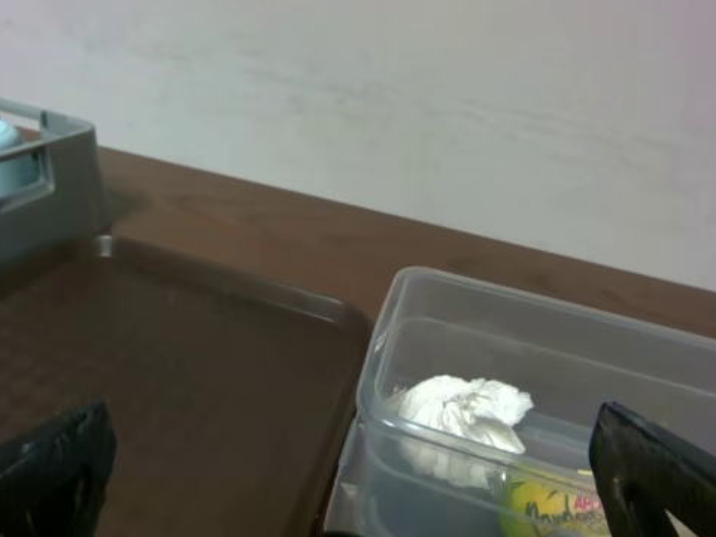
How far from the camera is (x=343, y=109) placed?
1.898 feet

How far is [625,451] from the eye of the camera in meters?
0.085

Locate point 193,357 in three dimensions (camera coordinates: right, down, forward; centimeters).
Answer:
(-11.9, 6.4, 34.6)

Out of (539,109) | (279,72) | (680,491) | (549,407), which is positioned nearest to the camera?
(680,491)

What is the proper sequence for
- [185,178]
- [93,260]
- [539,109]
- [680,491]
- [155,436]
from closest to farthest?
[680,491], [155,436], [93,260], [539,109], [185,178]

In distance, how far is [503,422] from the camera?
0.918 feet

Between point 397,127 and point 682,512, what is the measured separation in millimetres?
542

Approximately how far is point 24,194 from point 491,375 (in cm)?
39.2

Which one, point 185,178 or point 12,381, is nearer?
point 12,381

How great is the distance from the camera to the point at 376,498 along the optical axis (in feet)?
0.737

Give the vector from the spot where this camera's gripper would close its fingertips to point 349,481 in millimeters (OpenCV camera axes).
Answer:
(-2, 83, 171)

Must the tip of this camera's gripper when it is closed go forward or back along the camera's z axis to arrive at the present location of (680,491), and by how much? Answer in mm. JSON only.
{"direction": "back", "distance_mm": 24}

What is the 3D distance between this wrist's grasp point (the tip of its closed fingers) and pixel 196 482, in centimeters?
20.5

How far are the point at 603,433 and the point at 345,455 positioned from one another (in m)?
0.213

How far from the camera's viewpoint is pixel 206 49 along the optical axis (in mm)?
583

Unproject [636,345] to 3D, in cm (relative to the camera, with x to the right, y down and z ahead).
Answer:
(16.3, 4.5, 28.6)

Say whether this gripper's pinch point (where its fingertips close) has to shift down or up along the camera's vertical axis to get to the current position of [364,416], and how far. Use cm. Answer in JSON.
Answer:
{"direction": "down", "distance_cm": 2.5}

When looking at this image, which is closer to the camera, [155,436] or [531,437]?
[155,436]

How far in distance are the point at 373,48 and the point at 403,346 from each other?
370 millimetres

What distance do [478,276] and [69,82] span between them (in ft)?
1.961

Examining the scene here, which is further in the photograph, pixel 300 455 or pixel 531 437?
pixel 531 437

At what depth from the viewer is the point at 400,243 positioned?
21.72 inches

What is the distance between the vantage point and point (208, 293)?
0.415m

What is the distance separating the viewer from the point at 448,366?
12.72 inches

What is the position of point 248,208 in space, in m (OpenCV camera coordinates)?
(-0.131, -0.072, 0.574)

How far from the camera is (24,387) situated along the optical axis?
0.979ft

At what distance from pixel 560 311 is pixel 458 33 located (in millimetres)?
358
